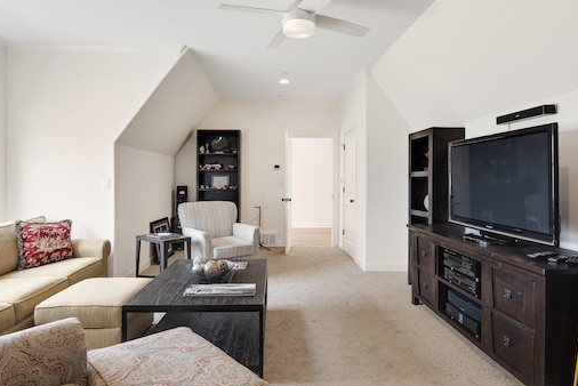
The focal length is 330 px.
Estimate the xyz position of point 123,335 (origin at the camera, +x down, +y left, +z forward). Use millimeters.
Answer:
(842, 978, 1967)

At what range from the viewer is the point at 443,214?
3408 millimetres

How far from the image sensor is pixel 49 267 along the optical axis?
277cm

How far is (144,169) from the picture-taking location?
4359 mm

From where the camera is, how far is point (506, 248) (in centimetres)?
207

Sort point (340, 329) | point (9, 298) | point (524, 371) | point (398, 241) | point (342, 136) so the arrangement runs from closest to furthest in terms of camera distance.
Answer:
1. point (524, 371)
2. point (9, 298)
3. point (340, 329)
4. point (398, 241)
5. point (342, 136)

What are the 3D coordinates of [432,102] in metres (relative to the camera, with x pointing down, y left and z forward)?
(-0.96, -1.52, 3.51)

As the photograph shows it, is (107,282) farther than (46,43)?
No

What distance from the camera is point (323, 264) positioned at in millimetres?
4645

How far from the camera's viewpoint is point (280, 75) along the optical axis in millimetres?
4387

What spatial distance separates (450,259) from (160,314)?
2.46 metres

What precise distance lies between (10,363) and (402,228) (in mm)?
3971

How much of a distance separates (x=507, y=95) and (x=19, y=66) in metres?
4.64

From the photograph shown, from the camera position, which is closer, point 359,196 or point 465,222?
point 465,222

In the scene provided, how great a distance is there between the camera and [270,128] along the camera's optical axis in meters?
5.73

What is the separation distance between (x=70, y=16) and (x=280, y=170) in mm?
3599

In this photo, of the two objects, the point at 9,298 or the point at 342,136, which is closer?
the point at 9,298

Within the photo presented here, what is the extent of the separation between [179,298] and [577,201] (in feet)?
8.36

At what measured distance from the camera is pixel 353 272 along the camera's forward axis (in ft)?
13.9

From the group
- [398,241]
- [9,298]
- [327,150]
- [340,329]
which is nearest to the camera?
[9,298]

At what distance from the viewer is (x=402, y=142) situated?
423 cm

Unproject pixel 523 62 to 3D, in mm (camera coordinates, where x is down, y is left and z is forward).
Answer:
(-883, -1584, 2234)

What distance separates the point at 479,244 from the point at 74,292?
2679 mm
